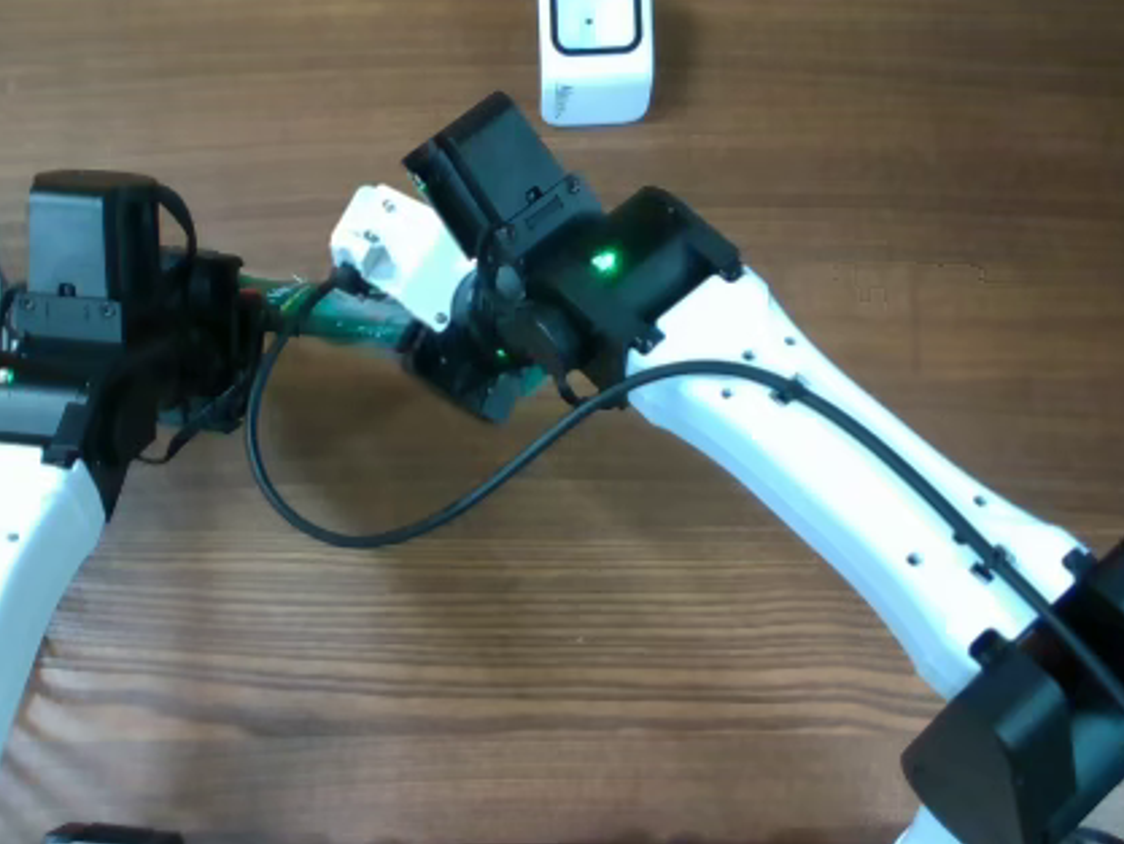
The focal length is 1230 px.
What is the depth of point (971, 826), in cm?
47.7
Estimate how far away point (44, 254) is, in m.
0.56
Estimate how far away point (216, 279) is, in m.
0.68
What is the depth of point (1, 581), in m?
0.47
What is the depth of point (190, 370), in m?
0.65
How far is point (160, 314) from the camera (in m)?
0.65
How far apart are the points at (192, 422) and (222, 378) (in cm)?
3.4
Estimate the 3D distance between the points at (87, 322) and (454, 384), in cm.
19.7
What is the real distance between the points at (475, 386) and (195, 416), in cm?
16.5
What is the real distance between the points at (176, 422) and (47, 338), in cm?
14.6
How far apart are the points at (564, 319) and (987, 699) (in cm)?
21.7
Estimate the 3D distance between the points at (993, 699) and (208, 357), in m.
0.43
